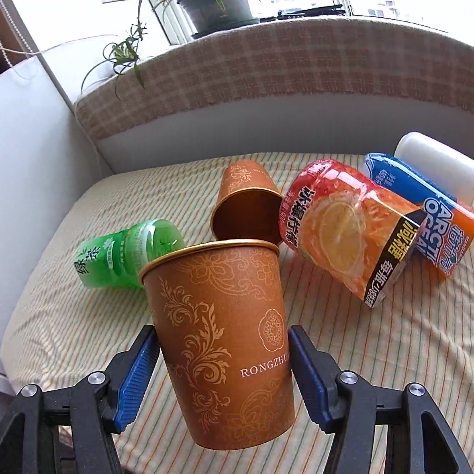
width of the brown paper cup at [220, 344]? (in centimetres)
About 5.3 cm, judging by the image.

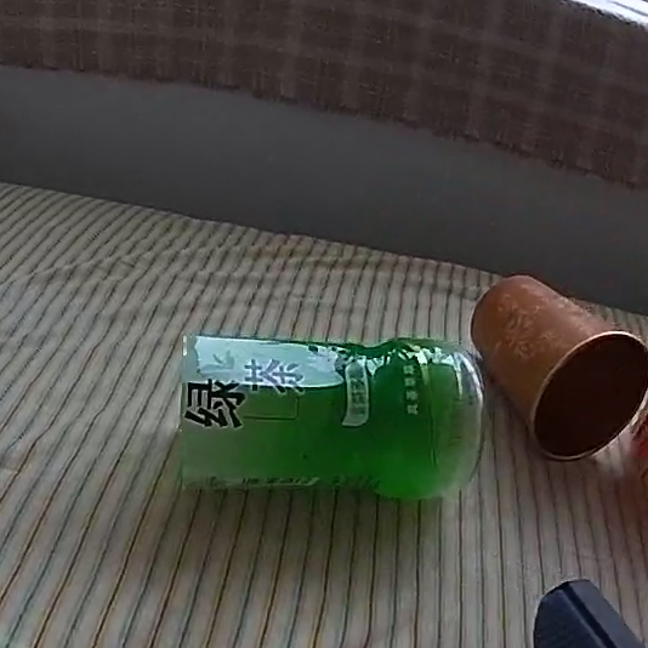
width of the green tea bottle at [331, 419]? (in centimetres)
About 5.6 cm, judging by the image.

